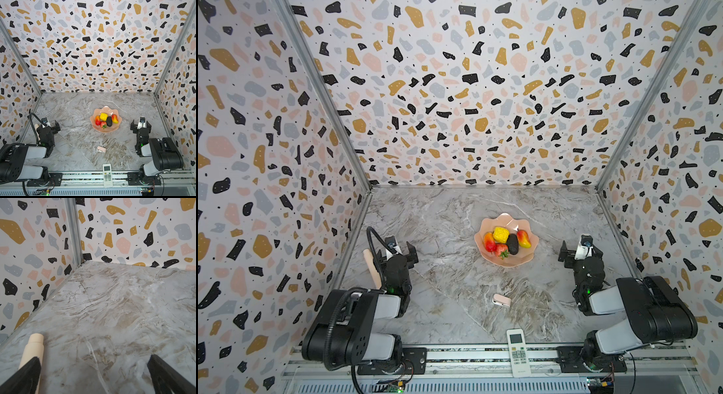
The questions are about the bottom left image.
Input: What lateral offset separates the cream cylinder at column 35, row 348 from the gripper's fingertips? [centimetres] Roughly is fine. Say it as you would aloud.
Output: left ten centimetres
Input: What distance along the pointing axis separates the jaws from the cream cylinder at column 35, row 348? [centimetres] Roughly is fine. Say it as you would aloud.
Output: seven centimetres
